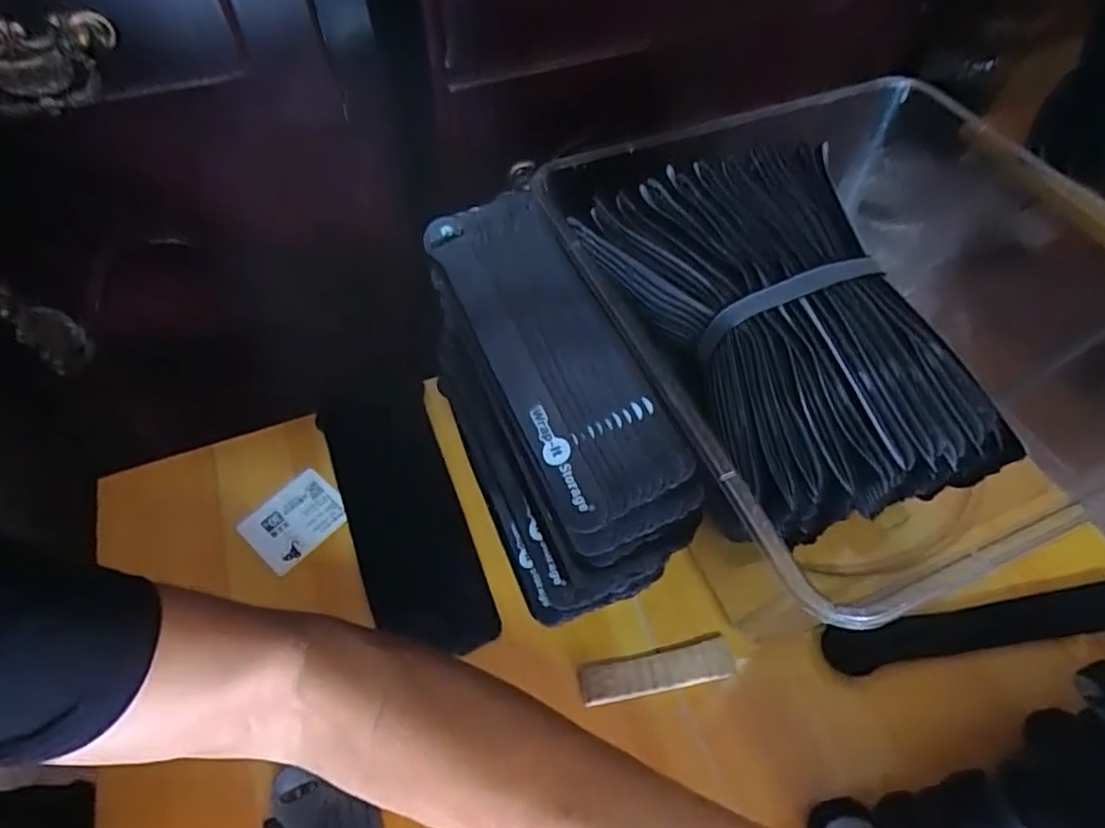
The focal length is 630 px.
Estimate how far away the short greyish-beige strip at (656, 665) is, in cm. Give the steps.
Edges: (579, 689), (733, 654)
Real size ≈ 8.8 cm
Size in pixels = √((733 - 579)² + (689 - 654)²) = 158 px
Depth = focal length × real size / size in pixels = 630 × 8.8 / 158 = 35.1 cm
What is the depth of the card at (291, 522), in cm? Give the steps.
Edges: (256, 552), (334, 487)
Real size ≈ 6.7 cm
Size in pixels = √((334 - 256)² + (552 - 487)²) = 102 px
Depth = focal length × real size / size in pixels = 630 × 6.7 / 102 = 41.4 cm
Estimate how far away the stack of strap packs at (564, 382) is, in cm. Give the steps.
Edges: (477, 207), (633, 596)
Real size ≈ 24.8 cm
Size in pixels = √((633 - 477)² + (596 - 207)²) = 419 px
Depth = focal length × real size / size in pixels = 630 × 24.8 / 419 = 37.3 cm
